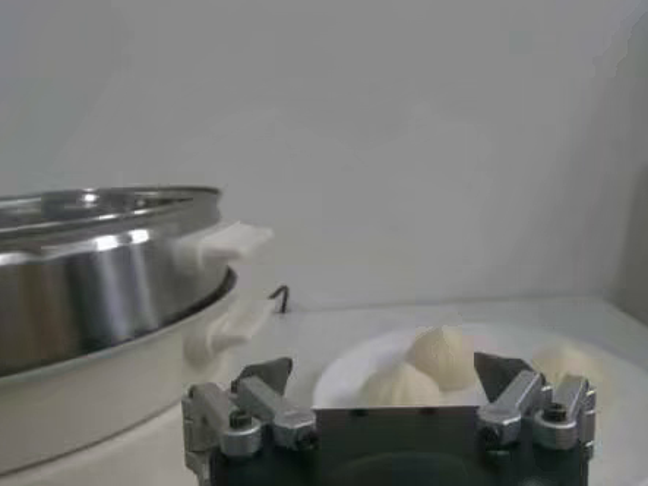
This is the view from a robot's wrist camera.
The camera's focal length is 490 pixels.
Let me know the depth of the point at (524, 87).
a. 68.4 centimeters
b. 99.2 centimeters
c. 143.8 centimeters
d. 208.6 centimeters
a.

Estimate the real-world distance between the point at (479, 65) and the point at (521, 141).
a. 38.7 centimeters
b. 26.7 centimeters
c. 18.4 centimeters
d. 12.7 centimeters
d.

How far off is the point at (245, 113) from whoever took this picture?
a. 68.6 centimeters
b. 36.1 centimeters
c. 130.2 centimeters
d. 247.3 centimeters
a.

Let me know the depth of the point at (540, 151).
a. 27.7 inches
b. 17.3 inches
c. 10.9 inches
a.

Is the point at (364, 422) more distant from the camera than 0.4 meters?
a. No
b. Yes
a.

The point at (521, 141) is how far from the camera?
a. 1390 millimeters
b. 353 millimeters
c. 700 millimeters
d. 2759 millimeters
c.

